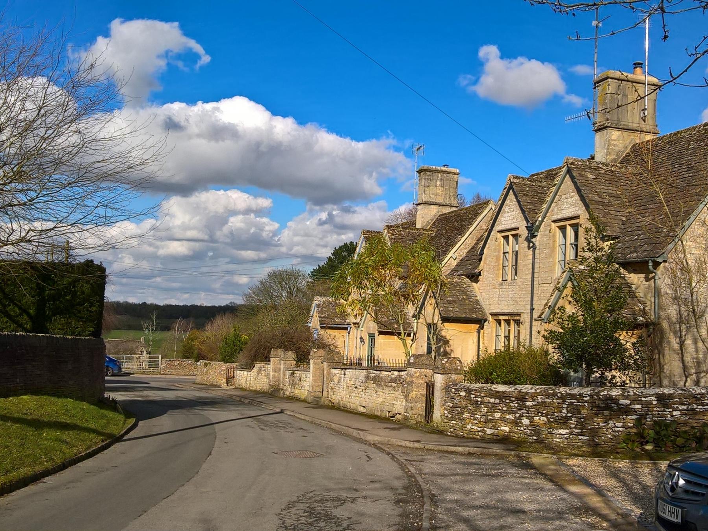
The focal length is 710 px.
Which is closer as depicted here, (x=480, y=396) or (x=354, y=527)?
(x=354, y=527)

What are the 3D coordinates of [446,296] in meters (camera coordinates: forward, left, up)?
(24.62, -3.23, -1.08)

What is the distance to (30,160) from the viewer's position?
19372 millimetres

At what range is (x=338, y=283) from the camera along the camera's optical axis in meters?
25.5

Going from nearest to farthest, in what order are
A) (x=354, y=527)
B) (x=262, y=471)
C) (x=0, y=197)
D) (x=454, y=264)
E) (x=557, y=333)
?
(x=354, y=527) → (x=262, y=471) → (x=557, y=333) → (x=0, y=197) → (x=454, y=264)

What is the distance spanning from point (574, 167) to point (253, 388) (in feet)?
77.8

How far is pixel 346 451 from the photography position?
16.0 meters

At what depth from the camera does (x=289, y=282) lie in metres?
60.2

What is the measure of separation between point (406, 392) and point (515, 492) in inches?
369

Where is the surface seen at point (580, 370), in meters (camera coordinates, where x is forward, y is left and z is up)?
(16.19, -5.22, -2.42)

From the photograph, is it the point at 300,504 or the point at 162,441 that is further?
the point at 162,441

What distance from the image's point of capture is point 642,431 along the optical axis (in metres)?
13.6

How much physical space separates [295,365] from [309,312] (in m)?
17.4

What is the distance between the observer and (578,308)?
16.2 meters

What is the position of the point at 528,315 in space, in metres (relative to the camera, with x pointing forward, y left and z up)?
(22.25, -5.50, -1.57)

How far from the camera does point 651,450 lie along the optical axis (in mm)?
13404

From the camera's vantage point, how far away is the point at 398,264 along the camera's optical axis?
2434cm

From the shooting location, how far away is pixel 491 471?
12841 millimetres

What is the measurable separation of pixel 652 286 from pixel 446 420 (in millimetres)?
6350

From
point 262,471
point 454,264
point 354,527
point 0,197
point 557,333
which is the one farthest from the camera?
point 454,264

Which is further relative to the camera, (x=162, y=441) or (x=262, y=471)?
(x=162, y=441)

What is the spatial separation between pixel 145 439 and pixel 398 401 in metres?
7.15

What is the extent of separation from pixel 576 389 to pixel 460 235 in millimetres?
17621
